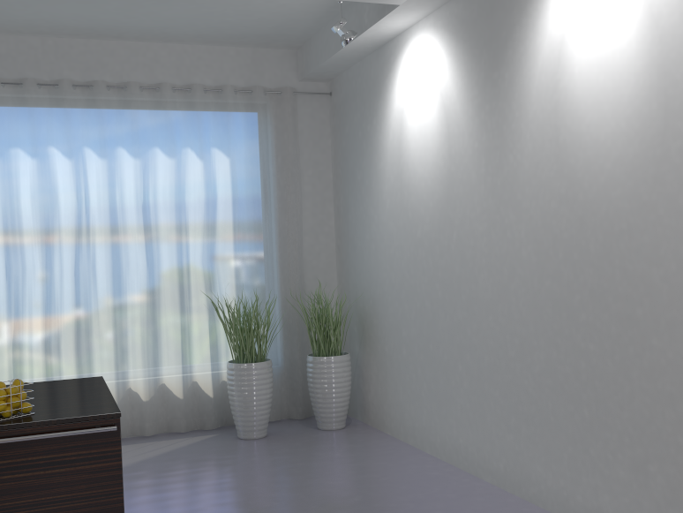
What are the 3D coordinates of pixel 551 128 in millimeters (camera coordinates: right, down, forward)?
(1152, -703, 4314)

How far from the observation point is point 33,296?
6.56 meters

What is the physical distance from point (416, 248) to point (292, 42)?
8.29 ft

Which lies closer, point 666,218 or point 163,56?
point 666,218

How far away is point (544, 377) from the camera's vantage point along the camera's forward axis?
4470 mm

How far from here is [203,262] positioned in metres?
7.03

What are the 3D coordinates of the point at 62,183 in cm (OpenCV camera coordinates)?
(-238, -62, 666)

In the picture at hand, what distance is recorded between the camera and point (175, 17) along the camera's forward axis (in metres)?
6.32

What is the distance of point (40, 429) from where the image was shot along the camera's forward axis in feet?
11.1

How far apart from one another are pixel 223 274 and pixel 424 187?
227 cm

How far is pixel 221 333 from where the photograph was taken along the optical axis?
23.4 ft

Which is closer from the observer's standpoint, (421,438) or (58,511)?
(58,511)

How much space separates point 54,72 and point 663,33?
508cm

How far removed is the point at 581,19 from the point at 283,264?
397 centimetres

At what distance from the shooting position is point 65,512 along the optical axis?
3403 mm

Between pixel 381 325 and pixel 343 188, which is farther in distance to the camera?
pixel 343 188

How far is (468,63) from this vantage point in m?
5.11

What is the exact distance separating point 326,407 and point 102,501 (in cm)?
344

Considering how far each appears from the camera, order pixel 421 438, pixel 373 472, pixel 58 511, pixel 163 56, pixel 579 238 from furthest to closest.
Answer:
pixel 163 56 → pixel 421 438 → pixel 373 472 → pixel 579 238 → pixel 58 511

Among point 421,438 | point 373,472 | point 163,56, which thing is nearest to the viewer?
point 373,472

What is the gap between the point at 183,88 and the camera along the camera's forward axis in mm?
7022

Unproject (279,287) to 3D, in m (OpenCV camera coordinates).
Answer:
(-0.59, 0.29, 7.36)

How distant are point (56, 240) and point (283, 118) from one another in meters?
2.31
